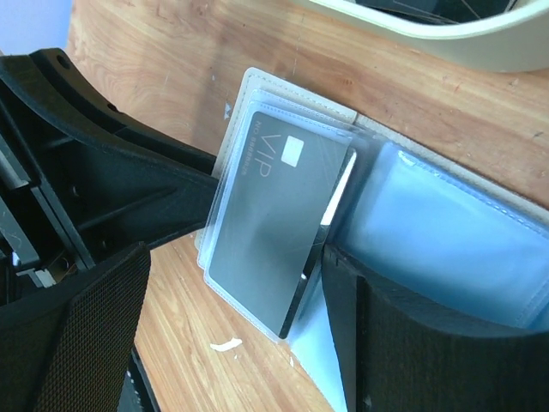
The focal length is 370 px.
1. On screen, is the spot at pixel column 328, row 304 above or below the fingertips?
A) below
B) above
A
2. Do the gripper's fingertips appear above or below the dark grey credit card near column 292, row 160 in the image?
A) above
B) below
B
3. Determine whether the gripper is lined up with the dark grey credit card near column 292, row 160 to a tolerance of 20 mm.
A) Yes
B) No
B
